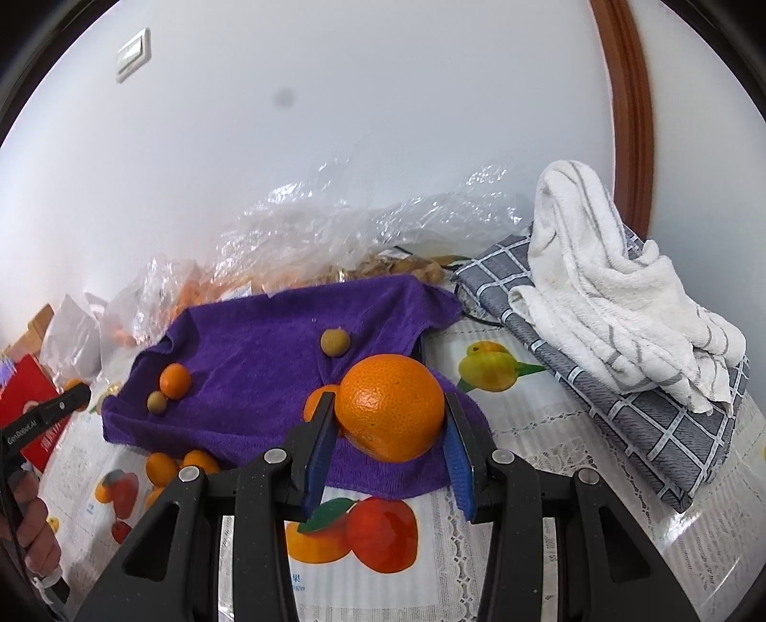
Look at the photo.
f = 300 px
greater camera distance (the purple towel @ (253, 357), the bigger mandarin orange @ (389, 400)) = purple towel
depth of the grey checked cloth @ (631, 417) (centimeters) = 13.7
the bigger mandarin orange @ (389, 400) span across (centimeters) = 3.9
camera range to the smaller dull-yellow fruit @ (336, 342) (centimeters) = 26.4
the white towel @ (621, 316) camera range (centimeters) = 16.8
